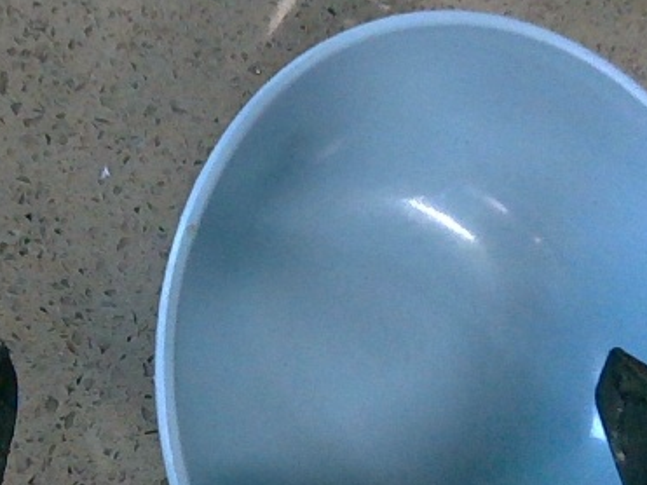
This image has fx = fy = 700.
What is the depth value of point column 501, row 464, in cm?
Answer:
17.9 cm.
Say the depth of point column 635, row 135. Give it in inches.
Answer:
Roughly 6.0 in from the viewpoint.
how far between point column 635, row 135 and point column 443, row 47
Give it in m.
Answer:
It's about 0.048 m.
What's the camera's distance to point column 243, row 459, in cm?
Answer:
Roughly 15.3 cm from the viewpoint.
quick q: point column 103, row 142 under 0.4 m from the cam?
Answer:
yes
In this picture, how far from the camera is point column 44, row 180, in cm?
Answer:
Point column 44, row 180 sits about 14.9 cm away.
